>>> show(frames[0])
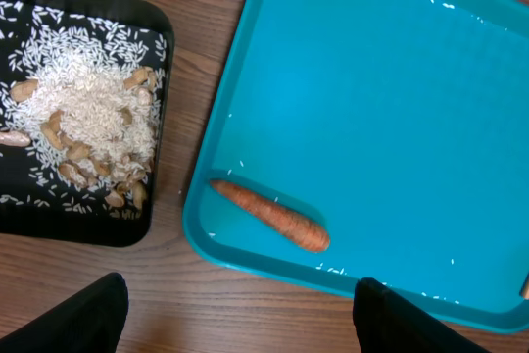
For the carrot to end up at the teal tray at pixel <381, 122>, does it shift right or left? right
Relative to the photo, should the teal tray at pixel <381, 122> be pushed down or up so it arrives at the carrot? down
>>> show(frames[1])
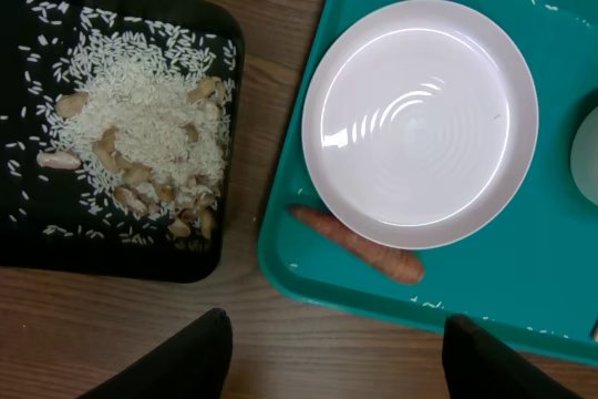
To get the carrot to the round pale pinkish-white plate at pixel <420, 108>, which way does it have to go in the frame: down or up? up
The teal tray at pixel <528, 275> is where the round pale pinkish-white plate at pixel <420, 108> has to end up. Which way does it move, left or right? right
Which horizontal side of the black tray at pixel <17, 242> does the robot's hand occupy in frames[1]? right
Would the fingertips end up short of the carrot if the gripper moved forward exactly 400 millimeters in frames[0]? nope
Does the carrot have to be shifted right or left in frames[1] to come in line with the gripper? left
